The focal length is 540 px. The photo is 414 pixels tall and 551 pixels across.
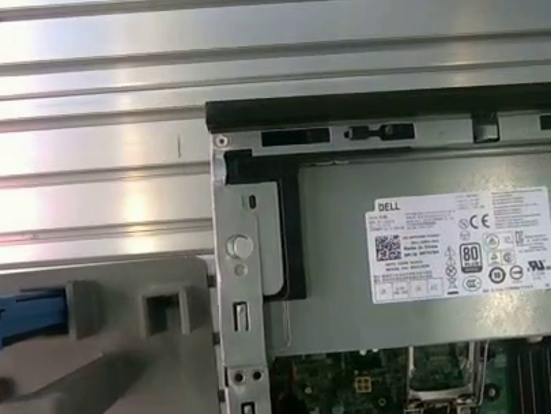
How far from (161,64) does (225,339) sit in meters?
0.25

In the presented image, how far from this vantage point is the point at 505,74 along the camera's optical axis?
40.0 centimetres

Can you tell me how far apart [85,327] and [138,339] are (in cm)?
3.9

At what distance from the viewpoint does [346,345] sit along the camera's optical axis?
0.709ft

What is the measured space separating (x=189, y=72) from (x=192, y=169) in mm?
70

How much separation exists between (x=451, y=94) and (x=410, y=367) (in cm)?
19.6

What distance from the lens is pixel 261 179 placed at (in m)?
0.21

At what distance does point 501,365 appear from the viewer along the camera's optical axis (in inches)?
14.00

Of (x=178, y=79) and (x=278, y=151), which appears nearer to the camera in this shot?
(x=278, y=151)

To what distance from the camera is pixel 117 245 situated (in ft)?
1.23

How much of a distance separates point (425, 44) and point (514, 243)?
22.2cm

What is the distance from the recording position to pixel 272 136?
21.5 cm

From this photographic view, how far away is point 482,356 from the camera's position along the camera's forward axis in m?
0.34

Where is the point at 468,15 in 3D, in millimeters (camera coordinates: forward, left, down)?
(404, -141, -139)

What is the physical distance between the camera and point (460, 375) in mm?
353

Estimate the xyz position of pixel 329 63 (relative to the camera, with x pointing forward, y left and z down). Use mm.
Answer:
(396, -39, -103)

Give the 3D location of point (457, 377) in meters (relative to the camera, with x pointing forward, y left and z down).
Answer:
(0.353, -0.122, 0.114)

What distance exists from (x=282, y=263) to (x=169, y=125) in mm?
210

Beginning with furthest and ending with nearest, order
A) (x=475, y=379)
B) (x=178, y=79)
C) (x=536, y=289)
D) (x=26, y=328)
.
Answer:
1. (x=178, y=79)
2. (x=475, y=379)
3. (x=26, y=328)
4. (x=536, y=289)

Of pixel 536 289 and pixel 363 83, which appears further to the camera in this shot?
pixel 363 83

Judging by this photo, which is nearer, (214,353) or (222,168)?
(222,168)

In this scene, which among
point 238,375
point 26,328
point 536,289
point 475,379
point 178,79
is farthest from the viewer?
point 178,79

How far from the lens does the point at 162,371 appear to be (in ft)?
1.18
